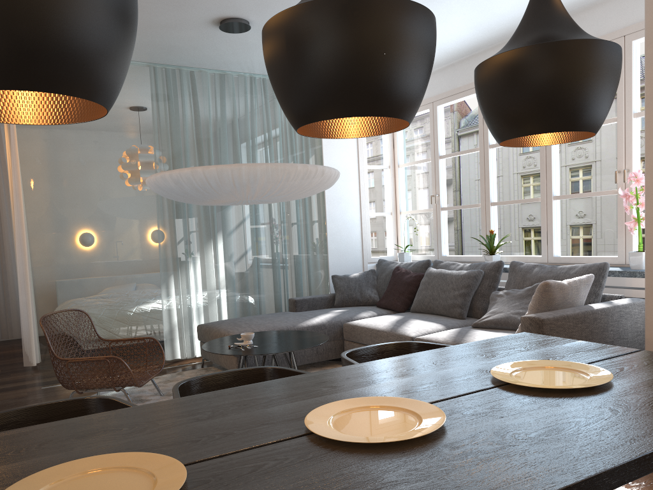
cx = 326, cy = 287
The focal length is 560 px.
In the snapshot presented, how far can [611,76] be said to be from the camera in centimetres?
154

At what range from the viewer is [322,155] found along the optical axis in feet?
19.7

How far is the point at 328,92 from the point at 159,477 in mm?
873

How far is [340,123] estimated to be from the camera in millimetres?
1517

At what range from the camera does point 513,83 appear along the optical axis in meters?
1.56

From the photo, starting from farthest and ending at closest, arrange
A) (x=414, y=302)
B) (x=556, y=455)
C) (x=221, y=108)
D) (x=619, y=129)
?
(x=221, y=108)
(x=414, y=302)
(x=619, y=129)
(x=556, y=455)

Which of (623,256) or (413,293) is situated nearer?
(623,256)

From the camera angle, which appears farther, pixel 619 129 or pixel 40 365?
pixel 40 365

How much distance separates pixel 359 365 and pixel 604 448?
992mm

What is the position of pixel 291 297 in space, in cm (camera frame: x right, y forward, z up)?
(-37, 591, -11)

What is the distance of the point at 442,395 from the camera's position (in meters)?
1.64

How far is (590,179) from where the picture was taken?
5830cm

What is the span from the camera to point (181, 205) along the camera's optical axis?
528 centimetres

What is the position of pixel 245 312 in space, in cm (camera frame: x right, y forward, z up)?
(-82, 566, -26)

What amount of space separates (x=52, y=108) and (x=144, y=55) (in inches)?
165

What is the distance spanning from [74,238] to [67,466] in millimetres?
4037

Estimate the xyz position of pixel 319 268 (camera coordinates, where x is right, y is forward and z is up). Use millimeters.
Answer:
(-79, 6058, 206)

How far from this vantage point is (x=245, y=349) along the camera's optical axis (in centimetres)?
356

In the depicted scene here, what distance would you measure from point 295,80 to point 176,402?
1010 mm

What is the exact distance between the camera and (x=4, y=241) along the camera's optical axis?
23.4 ft

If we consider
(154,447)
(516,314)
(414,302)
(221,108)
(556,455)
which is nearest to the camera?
(556,455)

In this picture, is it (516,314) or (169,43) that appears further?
(169,43)

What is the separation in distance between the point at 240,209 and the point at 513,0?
296 centimetres
